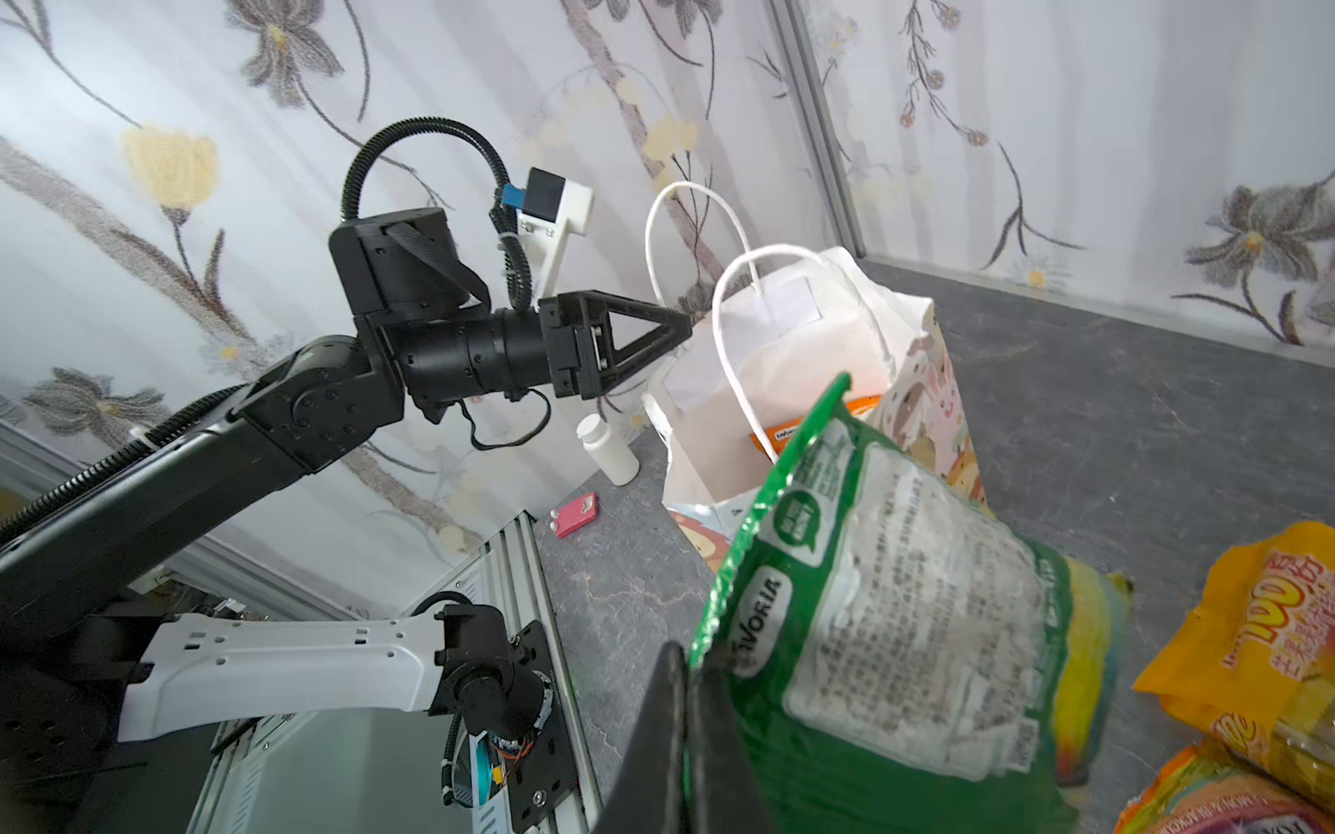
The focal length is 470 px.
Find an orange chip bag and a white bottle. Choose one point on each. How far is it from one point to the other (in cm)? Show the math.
Orange chip bag: at (1240, 675), depth ≈ 26.1 cm
White bottle: at (609, 450), depth ≈ 68.5 cm
Gap across the image ≈ 42.4 cm
Depth gap = 68.5 - 26.1 = 42.4 cm
Distance = √(gap across the image² + depth gap²) = √(42.4² + 42.4²) = 60.0 cm
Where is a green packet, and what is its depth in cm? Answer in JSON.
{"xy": [915, 641], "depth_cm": 9.5}
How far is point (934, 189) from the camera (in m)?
0.667
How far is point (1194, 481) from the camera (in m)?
0.382
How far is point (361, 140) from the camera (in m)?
0.536
